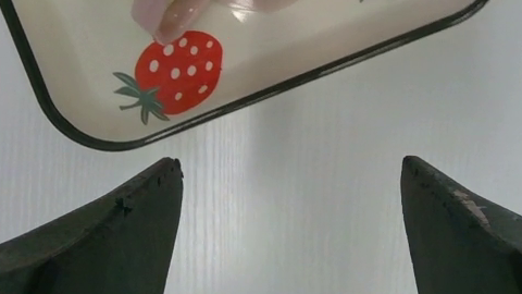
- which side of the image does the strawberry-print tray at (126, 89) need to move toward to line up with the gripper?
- Right
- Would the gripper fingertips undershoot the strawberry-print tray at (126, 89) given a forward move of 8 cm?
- Yes
